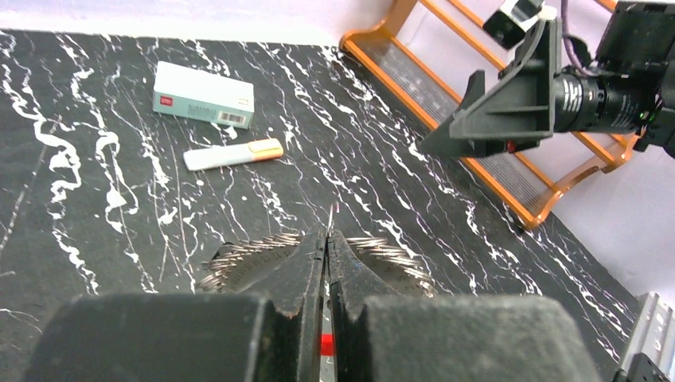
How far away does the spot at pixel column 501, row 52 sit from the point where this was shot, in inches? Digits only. 26.0
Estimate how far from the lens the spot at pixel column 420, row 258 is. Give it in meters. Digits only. 0.439
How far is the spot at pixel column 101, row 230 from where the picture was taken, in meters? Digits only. 0.295
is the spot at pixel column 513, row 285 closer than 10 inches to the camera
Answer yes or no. no
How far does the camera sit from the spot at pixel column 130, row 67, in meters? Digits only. 0.424
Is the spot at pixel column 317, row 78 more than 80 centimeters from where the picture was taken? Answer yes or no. no
